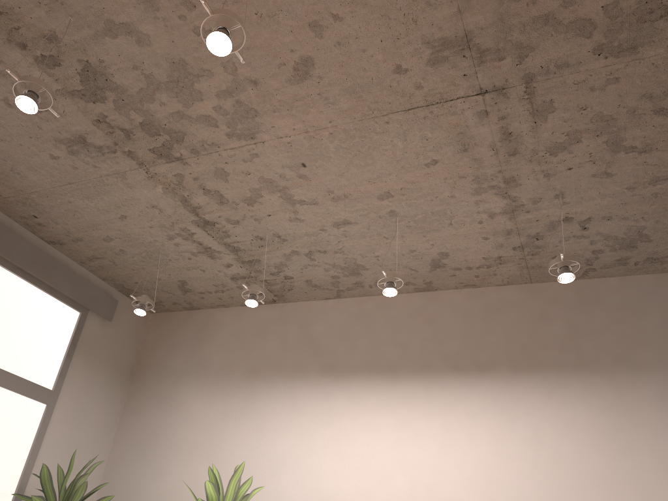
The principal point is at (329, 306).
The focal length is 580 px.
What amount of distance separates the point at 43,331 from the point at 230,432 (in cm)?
142

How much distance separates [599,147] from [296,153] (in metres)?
1.34

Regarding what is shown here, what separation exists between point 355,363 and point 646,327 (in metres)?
1.71

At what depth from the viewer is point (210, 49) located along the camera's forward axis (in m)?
1.69

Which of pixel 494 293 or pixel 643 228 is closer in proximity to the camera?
pixel 643 228

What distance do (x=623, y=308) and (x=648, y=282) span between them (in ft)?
0.67

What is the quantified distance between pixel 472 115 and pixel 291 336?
2.17m

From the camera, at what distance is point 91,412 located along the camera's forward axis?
418 cm

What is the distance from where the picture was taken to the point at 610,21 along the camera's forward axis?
1.94 m

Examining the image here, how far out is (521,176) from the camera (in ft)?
8.81

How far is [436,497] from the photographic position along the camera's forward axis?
3188mm

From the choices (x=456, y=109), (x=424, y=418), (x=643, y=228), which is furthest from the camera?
(x=424, y=418)

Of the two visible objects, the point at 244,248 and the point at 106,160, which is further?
the point at 244,248

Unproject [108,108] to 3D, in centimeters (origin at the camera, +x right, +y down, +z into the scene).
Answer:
(-102, -91, 266)

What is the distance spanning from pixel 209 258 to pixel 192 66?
1.61 metres

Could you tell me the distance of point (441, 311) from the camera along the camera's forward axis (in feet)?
12.1

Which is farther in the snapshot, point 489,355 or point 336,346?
point 336,346

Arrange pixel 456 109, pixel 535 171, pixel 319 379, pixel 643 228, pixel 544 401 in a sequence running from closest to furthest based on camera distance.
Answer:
pixel 456 109 → pixel 535 171 → pixel 643 228 → pixel 544 401 → pixel 319 379

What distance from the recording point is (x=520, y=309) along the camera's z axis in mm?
3488

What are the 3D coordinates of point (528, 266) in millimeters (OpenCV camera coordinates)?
(1159, -234, 3366)

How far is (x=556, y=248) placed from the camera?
10.4 feet

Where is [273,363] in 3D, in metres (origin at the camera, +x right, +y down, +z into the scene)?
(-0.40, 0.40, 4.07)

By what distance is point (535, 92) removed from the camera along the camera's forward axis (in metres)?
2.25
